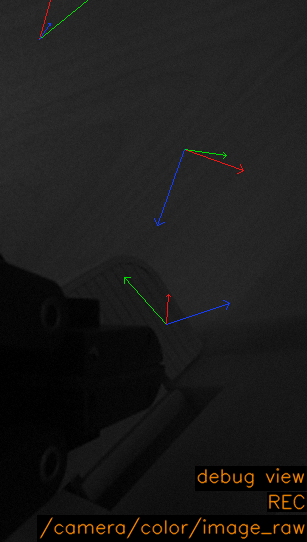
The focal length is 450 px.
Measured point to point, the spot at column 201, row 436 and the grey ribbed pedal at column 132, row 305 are 3.9 cm apart.
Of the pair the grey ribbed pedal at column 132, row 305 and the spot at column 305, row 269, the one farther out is the spot at column 305, row 269.
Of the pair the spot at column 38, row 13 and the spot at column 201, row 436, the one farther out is the spot at column 38, row 13.
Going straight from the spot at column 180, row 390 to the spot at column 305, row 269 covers 10.8 cm.
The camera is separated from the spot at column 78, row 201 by 13.2 cm.
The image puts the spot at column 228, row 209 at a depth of 17.0 cm.
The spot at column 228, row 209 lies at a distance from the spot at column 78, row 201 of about 6.2 cm.
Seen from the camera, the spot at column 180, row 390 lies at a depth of 10.7 cm.
